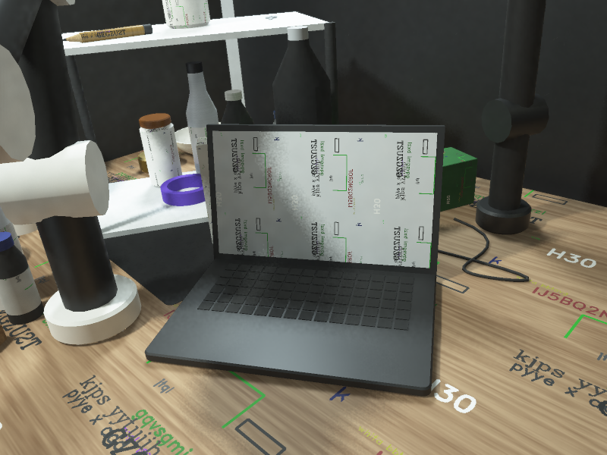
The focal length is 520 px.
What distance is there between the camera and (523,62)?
0.700 m

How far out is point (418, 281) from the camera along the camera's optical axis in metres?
0.684

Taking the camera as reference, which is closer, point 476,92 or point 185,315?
point 185,315

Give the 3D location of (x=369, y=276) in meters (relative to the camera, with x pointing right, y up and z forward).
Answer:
(0.089, -0.066, 0.701)

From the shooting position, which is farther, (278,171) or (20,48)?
(278,171)

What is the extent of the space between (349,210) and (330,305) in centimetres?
13.6

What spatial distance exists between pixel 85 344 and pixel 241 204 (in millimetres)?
272

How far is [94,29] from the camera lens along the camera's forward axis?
115.4 centimetres

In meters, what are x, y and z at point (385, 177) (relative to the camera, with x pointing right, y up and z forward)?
(0.107, 0.066, 0.679)

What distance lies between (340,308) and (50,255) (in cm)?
34.8

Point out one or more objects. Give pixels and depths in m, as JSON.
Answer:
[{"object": "jar", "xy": [160, 148], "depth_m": 1.004}, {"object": "laptop", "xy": [317, 256], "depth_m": 0.732}]

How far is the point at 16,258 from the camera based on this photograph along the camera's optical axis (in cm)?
65.1

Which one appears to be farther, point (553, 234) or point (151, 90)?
point (151, 90)

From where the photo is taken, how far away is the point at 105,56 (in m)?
1.187

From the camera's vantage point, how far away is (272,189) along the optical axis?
724 millimetres

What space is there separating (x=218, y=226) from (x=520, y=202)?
0.461 meters

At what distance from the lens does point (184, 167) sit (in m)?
1.171

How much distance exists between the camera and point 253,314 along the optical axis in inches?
25.31
